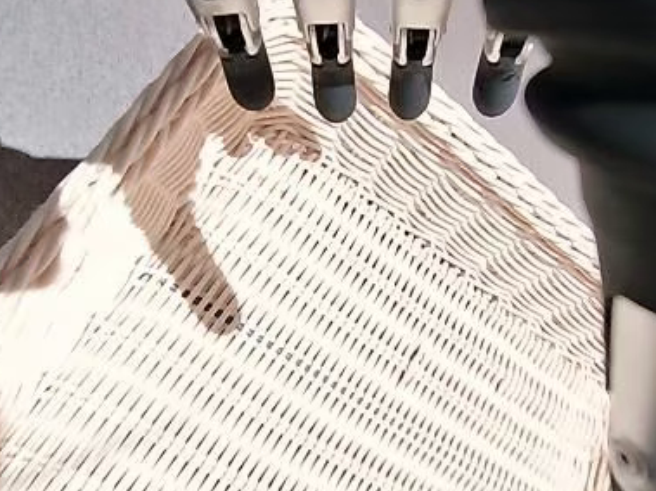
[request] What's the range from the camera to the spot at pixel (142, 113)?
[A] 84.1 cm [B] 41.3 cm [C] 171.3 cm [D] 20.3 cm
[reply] D
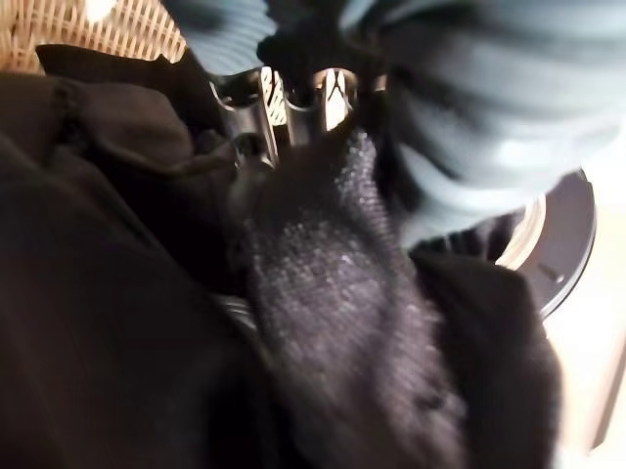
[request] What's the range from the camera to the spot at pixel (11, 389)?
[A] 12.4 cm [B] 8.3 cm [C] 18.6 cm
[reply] B
